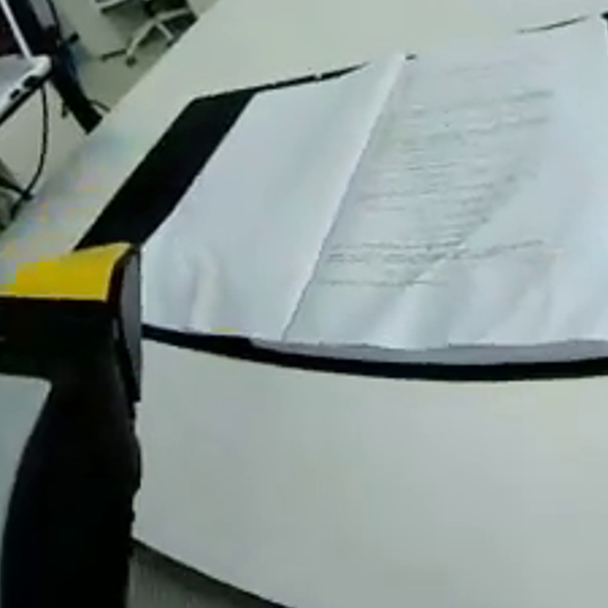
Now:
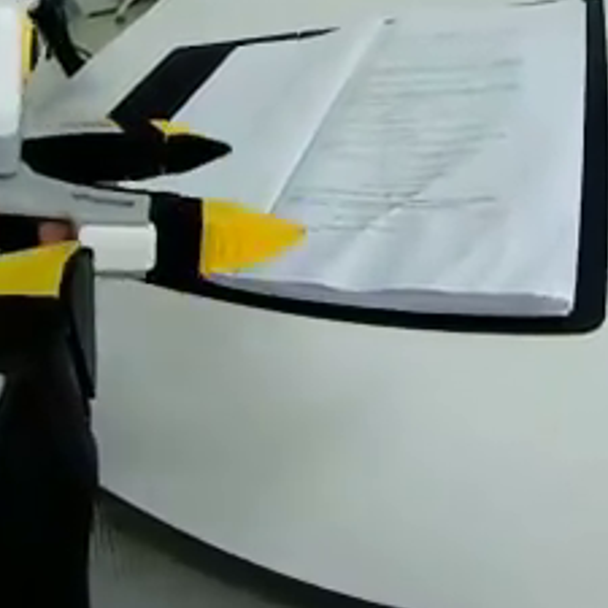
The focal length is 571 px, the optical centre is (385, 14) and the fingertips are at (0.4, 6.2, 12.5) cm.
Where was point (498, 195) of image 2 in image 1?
[543, 238]
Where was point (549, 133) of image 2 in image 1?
[588, 167]
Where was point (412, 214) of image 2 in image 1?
[457, 265]
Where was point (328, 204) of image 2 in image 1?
[370, 260]
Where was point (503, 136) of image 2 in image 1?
[541, 174]
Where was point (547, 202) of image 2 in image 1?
[594, 241]
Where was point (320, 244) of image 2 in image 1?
[367, 303]
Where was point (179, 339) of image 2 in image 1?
[230, 404]
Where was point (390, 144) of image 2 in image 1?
[427, 191]
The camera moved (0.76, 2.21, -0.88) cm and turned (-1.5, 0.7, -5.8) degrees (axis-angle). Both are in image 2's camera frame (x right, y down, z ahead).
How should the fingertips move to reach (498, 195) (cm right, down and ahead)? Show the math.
In image 1: (543, 238)
Lens distortion: too large to triangulate
Estimated depth ≈ 29.3 cm
Right of the camera ≈ 6.1 cm
Down from the camera ≈ 9.8 cm
From the fingertips = (right, down, depth) − fingertips = (6.1, 9.8, 29.3) − (0.4, 6.2, 12.5) = (5.7, 3.6, 16.8) cm
Between the fingers? no
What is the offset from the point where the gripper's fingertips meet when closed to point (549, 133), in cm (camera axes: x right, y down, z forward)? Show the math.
In image 1: (588, 167)
Lens distortion: too large to triangulate
Estimated depth ≈ 32.6 cm
Right of the camera ≈ 9.8 cm
Down from the camera ≈ 7.1 cm
From the fingertips = (right, down, depth) − fingertips = (9.8, 7.1, 32.6) − (0.4, 6.2, 12.5) = (9.4, 0.9, 20.1) cm
Between the fingers? no
